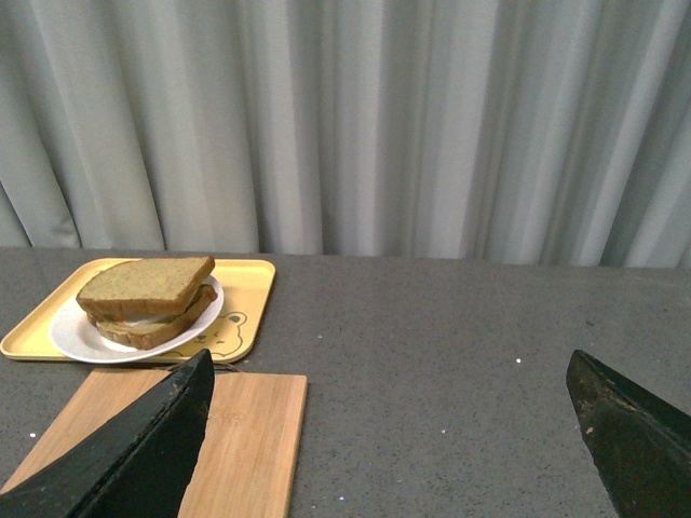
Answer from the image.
Input: I'd like to know the distance between pixel (212, 309) and pixel (617, 69). I need it in m.
Output: 0.634 meters
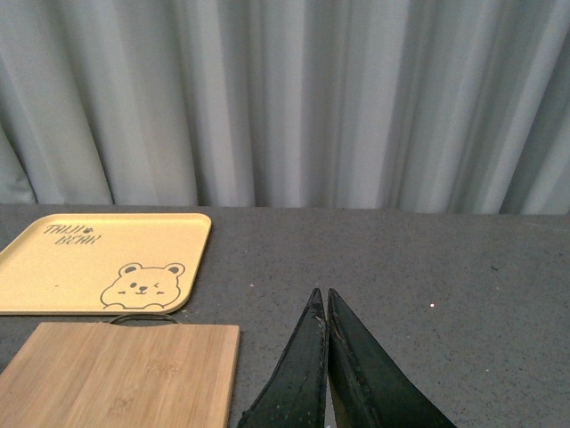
Input: I'd like to know the distance between pixel (160, 273) and pixel (134, 317). I need it in m.
Output: 0.085 meters
